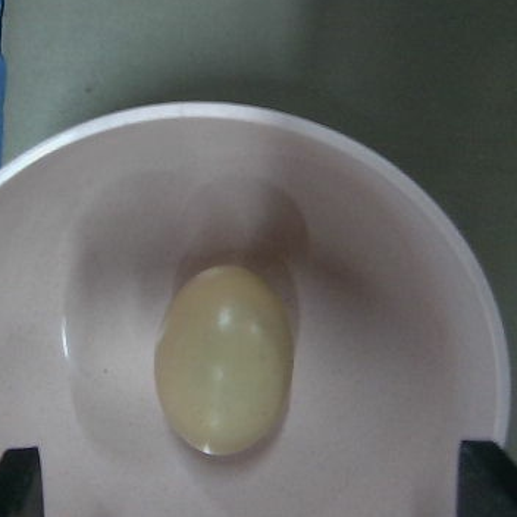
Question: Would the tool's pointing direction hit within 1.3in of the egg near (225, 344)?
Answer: Yes

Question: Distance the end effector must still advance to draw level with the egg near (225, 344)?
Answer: 3.7cm

